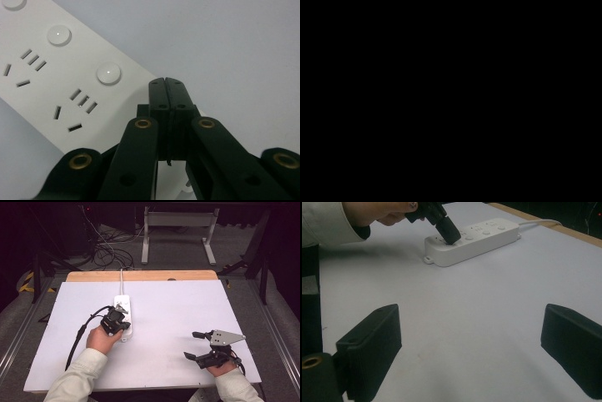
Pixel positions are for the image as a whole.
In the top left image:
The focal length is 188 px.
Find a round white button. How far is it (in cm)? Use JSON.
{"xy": [108, 73], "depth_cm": 11.4}
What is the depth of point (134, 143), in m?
0.064
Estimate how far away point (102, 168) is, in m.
0.061
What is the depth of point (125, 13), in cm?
16.4
